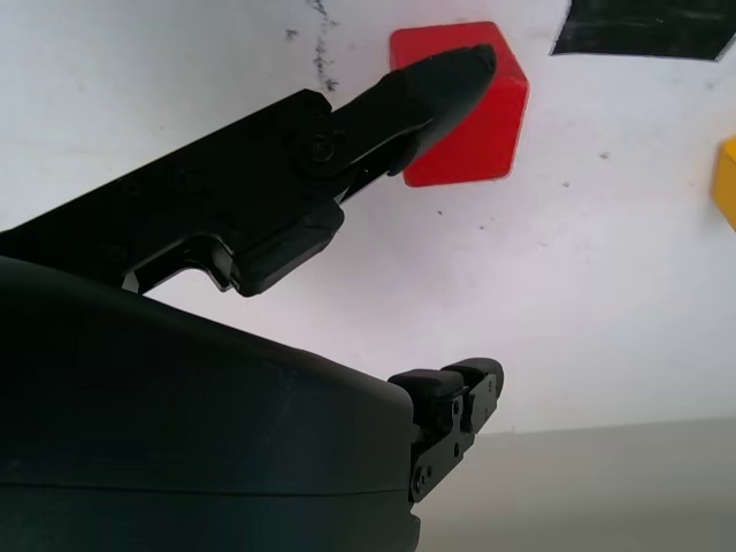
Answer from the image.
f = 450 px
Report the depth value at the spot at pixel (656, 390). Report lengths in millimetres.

around 563 mm

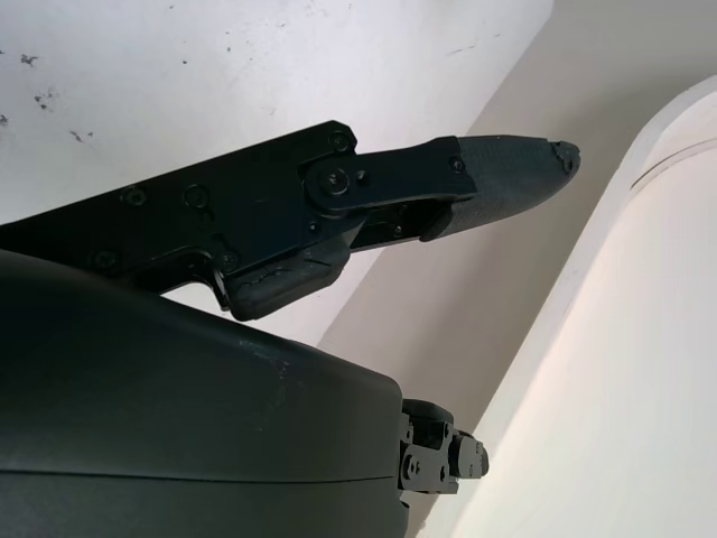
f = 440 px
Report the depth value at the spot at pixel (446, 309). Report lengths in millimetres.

around 865 mm

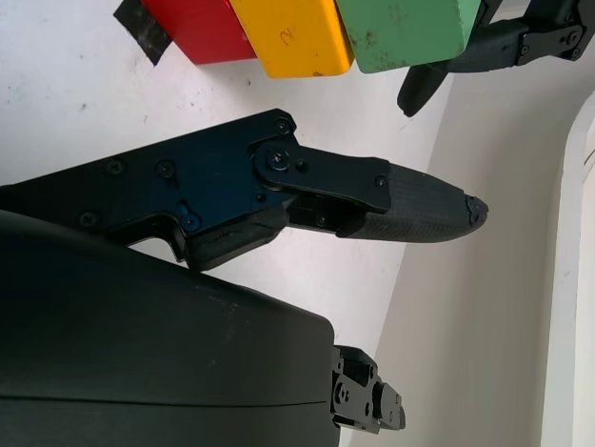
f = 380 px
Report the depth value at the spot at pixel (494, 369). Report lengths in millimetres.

around 730 mm

